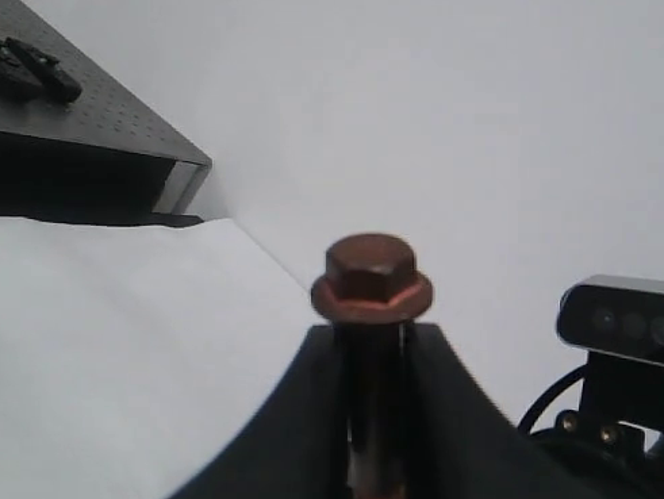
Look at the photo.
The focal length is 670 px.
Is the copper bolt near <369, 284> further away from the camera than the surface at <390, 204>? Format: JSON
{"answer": false}
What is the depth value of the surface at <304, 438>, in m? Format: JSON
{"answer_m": 0.082}
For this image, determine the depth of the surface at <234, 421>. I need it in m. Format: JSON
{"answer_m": 0.501}
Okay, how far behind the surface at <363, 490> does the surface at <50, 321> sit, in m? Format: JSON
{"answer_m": 0.367}
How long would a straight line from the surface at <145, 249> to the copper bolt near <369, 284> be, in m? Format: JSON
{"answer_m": 0.576}
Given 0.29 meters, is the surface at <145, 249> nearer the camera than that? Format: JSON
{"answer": false}
